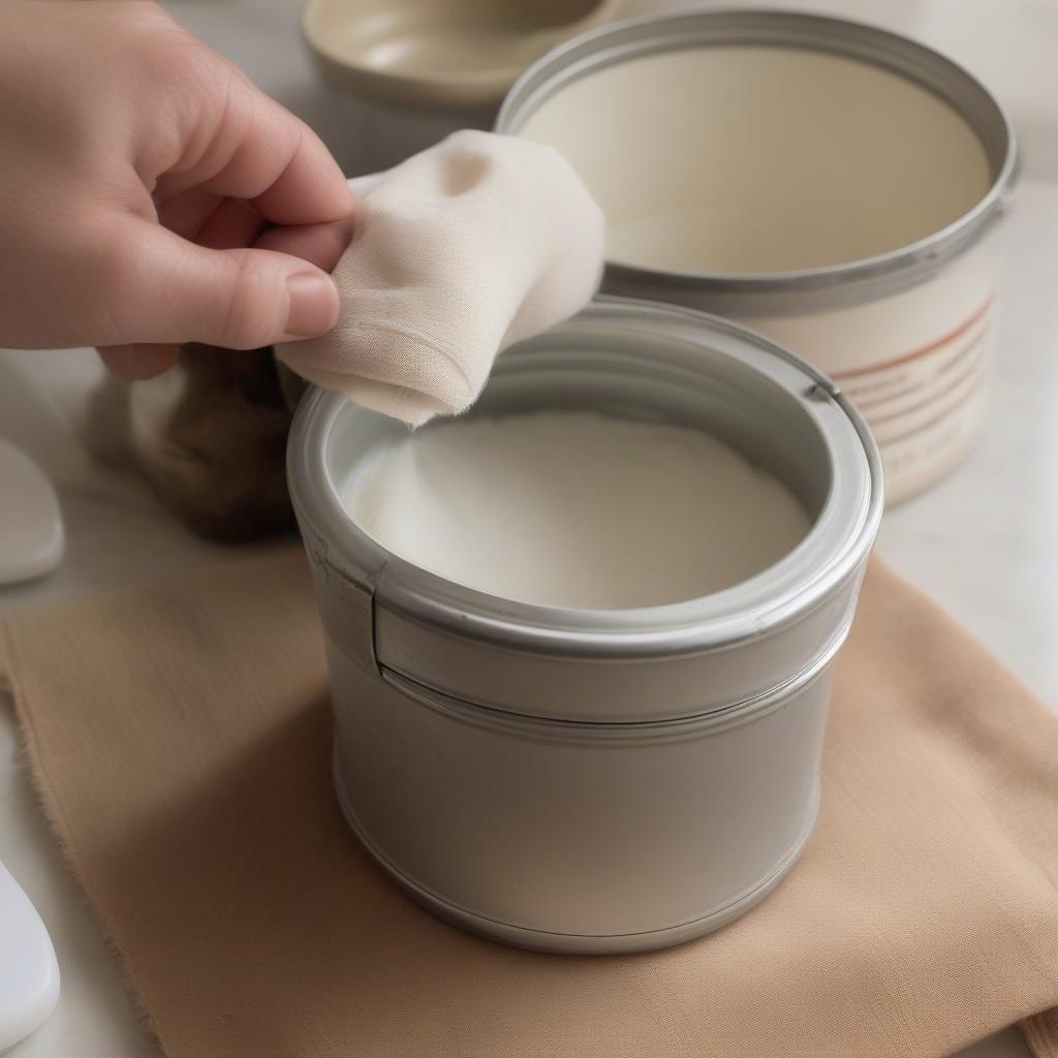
[request] Find the distance between the spot at [44, 696] and the camera.
[reply] Approximately 43.9 centimeters
[request] Need depth of the tin canister rim at [648, 623] from the camera.
[reply] Approximately 34.3 centimeters
[request] How far away does the metal tin canister at [595, 701] sit from the point where this was shot?
[reply] Approximately 34.7 centimeters
